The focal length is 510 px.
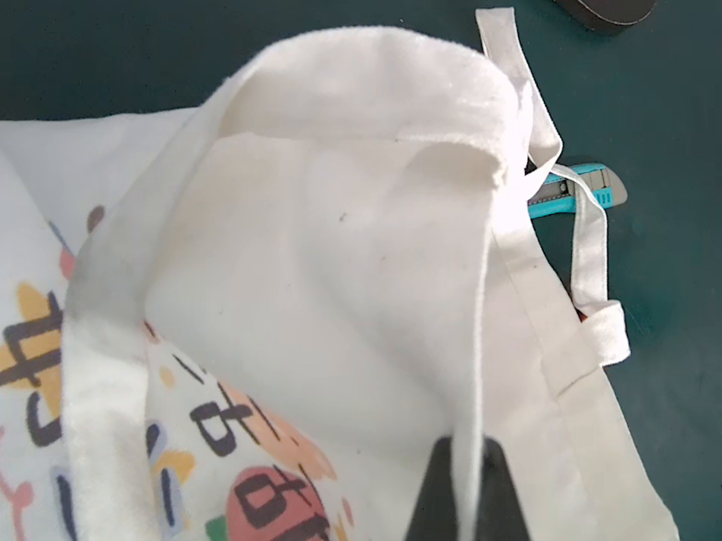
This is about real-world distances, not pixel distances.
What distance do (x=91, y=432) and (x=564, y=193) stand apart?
285 millimetres

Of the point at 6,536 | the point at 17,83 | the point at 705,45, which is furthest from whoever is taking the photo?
the point at 705,45

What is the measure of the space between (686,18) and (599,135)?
0.17m

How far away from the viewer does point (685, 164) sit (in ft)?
1.27

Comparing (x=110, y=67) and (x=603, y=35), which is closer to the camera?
(x=110, y=67)

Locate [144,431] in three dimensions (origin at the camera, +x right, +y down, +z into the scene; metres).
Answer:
(-0.074, 0.051, 0.212)

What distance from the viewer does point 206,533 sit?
0.725 feet

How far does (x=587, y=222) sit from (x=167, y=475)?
0.882ft

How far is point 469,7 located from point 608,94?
0.14 metres

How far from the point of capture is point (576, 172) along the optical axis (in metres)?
0.34

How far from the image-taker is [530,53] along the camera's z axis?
0.35m

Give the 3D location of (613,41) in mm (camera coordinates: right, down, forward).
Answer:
(211, -179, 374)

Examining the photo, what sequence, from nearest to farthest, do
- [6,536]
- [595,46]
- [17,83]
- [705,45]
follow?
[6,536]
[17,83]
[595,46]
[705,45]

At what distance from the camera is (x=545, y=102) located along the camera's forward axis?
1.154 ft

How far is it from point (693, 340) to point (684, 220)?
9.3cm

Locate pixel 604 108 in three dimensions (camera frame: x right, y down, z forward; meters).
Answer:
(0.195, -0.121, 0.367)

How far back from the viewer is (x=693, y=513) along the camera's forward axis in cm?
36.8

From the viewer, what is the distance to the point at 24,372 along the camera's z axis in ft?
0.70

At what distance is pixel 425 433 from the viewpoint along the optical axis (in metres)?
0.13

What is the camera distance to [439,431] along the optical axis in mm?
123

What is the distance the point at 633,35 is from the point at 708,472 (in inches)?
13.40

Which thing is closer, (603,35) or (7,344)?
(7,344)

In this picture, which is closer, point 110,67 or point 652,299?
point 110,67
